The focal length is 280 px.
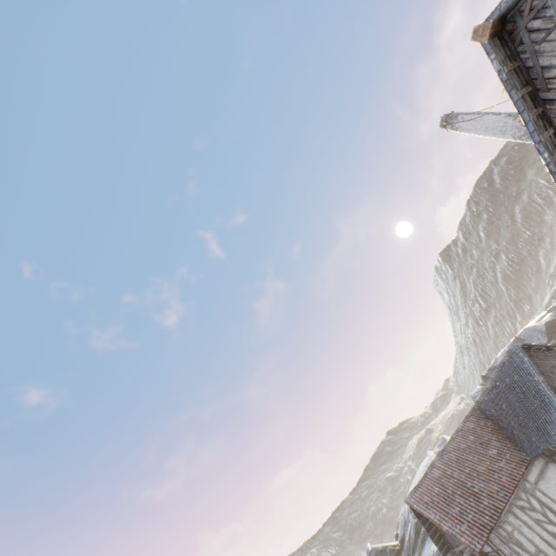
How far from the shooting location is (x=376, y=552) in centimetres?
2898

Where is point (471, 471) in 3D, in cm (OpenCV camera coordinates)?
(1061, 1061, 1527)

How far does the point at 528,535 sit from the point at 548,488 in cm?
248

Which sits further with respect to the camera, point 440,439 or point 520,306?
point 520,306

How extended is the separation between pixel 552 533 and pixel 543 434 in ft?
13.1

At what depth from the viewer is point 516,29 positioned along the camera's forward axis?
5.55m

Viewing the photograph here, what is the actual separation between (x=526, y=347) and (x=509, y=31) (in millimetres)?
14421

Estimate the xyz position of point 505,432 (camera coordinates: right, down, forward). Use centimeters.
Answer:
(1302, 884, 1594)

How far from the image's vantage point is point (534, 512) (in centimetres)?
1276

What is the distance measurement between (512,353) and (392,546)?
29.1 metres

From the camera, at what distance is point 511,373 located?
1469 centimetres

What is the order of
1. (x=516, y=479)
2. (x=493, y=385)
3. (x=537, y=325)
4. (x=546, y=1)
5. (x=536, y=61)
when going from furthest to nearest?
(x=537, y=325)
(x=493, y=385)
(x=516, y=479)
(x=536, y=61)
(x=546, y=1)

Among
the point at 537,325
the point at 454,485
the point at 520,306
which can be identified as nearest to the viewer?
the point at 454,485

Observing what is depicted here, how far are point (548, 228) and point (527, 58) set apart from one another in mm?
92321

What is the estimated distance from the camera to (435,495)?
15.3m

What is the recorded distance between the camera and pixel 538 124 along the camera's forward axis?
5.69m

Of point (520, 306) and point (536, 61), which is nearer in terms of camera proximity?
point (536, 61)

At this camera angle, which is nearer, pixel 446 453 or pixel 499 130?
pixel 499 130

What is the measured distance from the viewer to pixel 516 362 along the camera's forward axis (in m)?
14.2

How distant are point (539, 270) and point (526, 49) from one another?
9390cm

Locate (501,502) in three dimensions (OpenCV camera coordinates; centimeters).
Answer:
(1061, 1065, 1318)

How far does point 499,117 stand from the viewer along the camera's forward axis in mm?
10570

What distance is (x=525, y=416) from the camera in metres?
14.1
